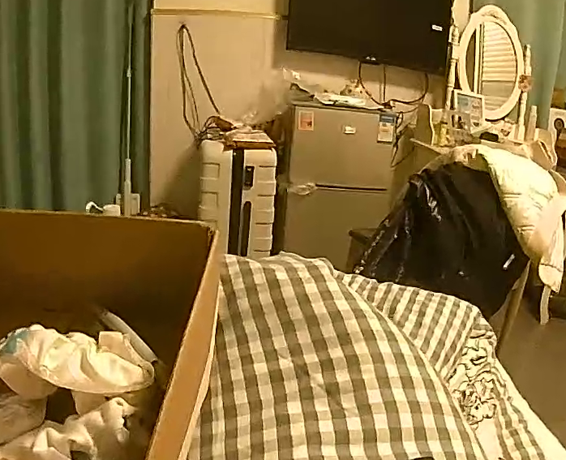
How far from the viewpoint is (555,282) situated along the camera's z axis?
1.072 metres

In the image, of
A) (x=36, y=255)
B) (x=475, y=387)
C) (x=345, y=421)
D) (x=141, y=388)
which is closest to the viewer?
(x=141, y=388)

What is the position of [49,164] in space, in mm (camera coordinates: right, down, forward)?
(-1013, -319, 2038)

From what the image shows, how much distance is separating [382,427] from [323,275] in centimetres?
13.9

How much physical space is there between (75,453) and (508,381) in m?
0.536

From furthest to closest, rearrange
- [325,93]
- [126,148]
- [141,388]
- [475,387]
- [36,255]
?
[126,148]
[325,93]
[475,387]
[36,255]
[141,388]

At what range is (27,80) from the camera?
6.169 ft

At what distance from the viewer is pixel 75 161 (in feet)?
6.712

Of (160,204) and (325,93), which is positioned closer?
(325,93)

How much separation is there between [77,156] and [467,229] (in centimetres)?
163.9

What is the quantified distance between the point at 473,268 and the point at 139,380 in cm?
101.1

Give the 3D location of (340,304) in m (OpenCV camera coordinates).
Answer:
(0.044, 0.055, 0.375)

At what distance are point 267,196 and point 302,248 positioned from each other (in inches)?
10.17

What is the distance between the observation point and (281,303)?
0.380 m

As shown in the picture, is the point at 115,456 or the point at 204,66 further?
the point at 204,66

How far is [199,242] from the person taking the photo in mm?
332

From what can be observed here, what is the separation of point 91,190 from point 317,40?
118.1cm

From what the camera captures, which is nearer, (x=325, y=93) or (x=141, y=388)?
(x=141, y=388)

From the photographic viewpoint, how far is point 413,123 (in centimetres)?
210.9

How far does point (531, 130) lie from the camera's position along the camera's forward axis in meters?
2.158

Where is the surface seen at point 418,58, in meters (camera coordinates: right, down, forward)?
(0.608, -0.755, 2.046)

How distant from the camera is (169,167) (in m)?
2.101

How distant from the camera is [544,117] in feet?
7.094
